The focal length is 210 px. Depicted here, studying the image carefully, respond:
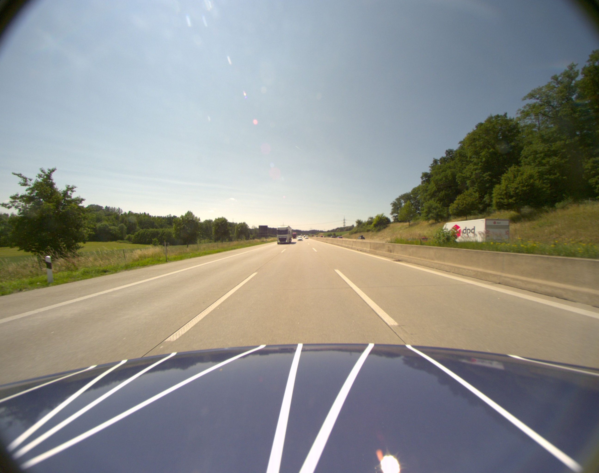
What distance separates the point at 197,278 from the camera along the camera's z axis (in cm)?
905

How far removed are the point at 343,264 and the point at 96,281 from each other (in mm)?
11481

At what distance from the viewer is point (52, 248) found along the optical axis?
18554 mm

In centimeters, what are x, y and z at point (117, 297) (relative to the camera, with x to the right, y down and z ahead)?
(-551, 175, 632)

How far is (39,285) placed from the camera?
8.44 meters

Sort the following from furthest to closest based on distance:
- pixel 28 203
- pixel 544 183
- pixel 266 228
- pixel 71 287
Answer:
pixel 266 228 > pixel 544 183 > pixel 28 203 > pixel 71 287

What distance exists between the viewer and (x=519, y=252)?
590 cm

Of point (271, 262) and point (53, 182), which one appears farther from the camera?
point (53, 182)

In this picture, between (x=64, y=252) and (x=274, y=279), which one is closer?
(x=274, y=279)

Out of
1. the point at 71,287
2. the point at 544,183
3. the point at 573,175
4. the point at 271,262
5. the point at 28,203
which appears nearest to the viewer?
the point at 71,287

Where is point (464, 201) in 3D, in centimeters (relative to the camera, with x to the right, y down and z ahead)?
(3657, -821, 4700)

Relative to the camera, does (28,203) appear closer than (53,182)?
Yes

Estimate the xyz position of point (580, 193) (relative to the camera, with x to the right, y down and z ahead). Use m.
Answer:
(49.44, -8.05, 37.13)

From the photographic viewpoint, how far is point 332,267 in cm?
1084

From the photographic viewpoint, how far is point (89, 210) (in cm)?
1961

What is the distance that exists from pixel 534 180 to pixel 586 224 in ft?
44.7

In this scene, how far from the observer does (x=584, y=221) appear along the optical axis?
25.2 meters

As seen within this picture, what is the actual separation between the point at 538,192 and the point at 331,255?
38.7m

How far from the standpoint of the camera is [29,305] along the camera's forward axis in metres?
5.73

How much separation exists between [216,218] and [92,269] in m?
45.8

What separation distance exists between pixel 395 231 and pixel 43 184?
3185 inches

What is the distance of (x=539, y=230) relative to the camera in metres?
28.0

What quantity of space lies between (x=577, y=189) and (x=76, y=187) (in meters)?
75.0
